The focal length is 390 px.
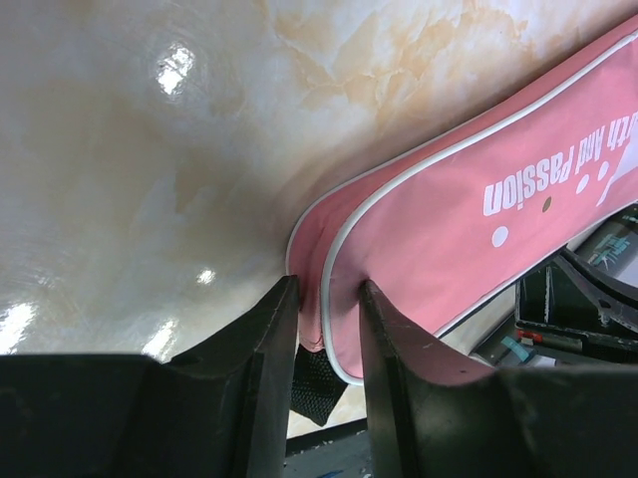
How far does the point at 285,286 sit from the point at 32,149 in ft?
0.261

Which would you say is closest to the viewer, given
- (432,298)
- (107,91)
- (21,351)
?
(107,91)

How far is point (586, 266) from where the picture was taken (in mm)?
309

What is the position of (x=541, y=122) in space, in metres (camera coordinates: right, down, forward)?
(0.098, -0.052, 0.173)

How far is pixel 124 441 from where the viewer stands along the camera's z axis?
0.031m

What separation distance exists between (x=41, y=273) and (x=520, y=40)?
0.201 metres

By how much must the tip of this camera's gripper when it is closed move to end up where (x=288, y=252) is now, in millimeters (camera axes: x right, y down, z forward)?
(-15, -14, 1)

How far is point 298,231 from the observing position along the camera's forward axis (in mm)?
144

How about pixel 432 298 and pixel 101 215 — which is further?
pixel 432 298

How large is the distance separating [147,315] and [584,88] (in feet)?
0.708

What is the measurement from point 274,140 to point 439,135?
8.8cm

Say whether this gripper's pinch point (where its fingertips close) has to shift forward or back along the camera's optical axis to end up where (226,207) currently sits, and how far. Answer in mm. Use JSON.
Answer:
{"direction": "back", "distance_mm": 27}

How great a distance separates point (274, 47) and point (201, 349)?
77mm

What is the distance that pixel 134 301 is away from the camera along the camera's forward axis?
120mm

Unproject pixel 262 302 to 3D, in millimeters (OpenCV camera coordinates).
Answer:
(-18, 19, 117)

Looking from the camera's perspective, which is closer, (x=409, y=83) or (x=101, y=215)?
(x=101, y=215)

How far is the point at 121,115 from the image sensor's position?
0.087m

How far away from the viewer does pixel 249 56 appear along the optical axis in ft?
0.324

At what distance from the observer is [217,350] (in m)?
0.081

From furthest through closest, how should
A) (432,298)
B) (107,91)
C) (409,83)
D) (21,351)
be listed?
(432,298)
(409,83)
(21,351)
(107,91)

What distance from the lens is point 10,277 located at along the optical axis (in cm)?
9.2

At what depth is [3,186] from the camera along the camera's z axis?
0.266 feet

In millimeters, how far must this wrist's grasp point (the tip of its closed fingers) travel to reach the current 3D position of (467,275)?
77

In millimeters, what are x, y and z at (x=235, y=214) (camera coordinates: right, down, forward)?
(-29, -8, 126)

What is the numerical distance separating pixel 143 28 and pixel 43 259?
0.197 feet

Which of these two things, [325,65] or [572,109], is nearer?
[325,65]

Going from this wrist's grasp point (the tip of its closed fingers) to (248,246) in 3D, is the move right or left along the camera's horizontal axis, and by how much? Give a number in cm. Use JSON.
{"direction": "left", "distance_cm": 2.8}
